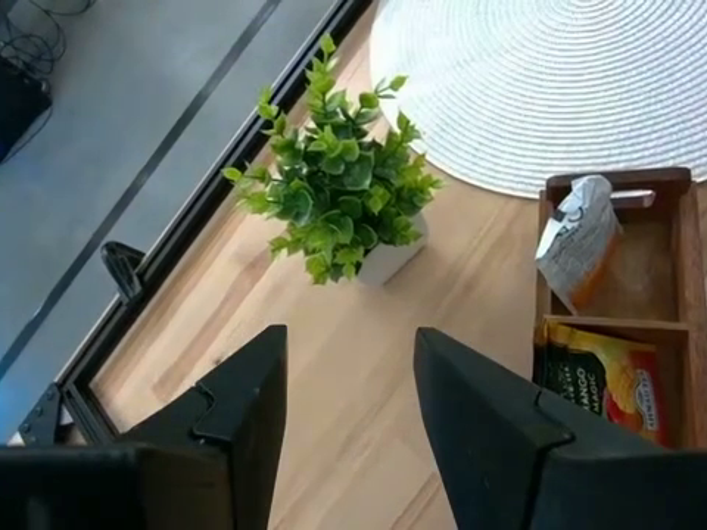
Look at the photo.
> ok so the spot at (x=189, y=234) and the wooden tray near (x=687, y=295), which one is further away from the camera in this shot
The spot at (x=189, y=234)
> I'm trying to tell which is farther from the camera, the spot at (x=103, y=223) or the small green plant near (x=342, y=186).
The spot at (x=103, y=223)
> Depth reading at the yellow-orange packet near (x=607, y=386) (mm)?
About 259 mm
> How much distance separates the camera from the crumpled orange-and-white sachet near (x=578, y=242) (mm)?
About 272 mm
> Judging by depth only, is the spot at (x=464, y=430) nearer to the viewer than the spot at (x=622, y=499)?
No
